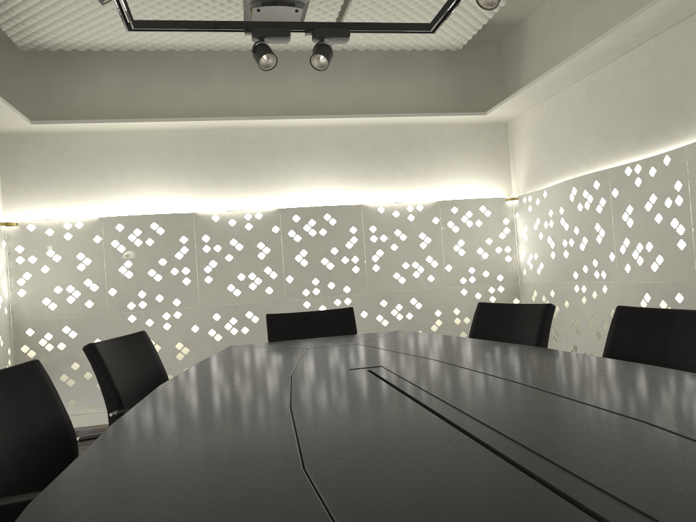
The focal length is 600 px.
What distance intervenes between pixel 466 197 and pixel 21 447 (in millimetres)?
3860

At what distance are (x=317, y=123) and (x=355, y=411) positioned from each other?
138 inches

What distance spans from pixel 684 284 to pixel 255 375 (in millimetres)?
2283

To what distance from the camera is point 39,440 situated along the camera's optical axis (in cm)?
139

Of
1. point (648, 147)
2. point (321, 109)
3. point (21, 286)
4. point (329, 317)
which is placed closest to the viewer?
point (329, 317)

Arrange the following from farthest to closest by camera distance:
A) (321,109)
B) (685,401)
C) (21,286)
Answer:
(321,109)
(21,286)
(685,401)

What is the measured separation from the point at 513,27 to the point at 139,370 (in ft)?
12.4

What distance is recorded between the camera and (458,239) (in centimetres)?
452

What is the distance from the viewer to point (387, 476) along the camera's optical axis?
2.49 feet

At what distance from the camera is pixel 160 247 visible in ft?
13.5

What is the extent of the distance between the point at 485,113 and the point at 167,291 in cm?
264

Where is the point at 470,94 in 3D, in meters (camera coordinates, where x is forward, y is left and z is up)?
(4.73, -0.96, 1.30)

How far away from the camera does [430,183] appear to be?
183 inches

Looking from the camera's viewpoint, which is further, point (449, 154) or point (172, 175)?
point (449, 154)

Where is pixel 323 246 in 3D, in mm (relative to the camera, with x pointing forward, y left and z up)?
(4323, 173, 105)

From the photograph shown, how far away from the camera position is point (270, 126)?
437 cm

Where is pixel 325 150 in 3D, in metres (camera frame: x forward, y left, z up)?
(4.50, 0.17, 0.82)

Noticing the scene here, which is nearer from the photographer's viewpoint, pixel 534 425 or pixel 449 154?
pixel 534 425

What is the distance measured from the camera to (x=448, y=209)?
4.51m

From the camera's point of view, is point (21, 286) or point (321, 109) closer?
point (21, 286)

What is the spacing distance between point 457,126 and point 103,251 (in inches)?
109

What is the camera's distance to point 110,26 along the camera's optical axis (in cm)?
362

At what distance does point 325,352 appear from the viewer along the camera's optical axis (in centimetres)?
202
